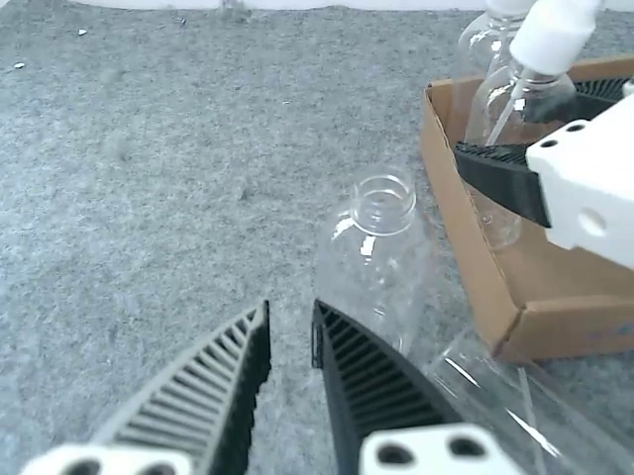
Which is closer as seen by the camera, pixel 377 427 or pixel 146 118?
pixel 377 427

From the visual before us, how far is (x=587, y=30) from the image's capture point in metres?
0.183

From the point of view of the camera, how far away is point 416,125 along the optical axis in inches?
13.25

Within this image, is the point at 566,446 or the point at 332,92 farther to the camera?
the point at 332,92

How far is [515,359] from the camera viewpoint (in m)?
0.232

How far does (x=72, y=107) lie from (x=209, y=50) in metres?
0.128

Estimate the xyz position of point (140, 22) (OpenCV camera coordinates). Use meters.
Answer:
(-0.177, -0.220, 0.452)

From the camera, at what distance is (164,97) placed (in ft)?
1.235

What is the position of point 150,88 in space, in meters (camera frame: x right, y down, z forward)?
(-0.142, -0.130, 0.385)

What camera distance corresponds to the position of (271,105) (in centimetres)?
35.8

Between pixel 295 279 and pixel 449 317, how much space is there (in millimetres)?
90

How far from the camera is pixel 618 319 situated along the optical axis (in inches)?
7.98

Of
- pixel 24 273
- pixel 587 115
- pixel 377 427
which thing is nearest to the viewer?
pixel 377 427

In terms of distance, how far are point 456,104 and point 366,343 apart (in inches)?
8.35

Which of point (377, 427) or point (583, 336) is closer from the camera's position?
point (377, 427)

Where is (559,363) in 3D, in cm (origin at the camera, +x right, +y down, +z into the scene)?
(12.6, 6.4, 23.2)

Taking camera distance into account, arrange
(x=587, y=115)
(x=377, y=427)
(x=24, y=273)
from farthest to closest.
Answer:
(x=24, y=273) → (x=587, y=115) → (x=377, y=427)

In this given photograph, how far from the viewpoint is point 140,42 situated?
43.0 cm

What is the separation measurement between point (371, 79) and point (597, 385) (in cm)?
27.0

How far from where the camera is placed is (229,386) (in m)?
0.095

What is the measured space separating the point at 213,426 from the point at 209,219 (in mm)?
231

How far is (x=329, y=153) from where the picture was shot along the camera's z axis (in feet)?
1.073

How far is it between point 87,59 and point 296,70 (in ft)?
0.671
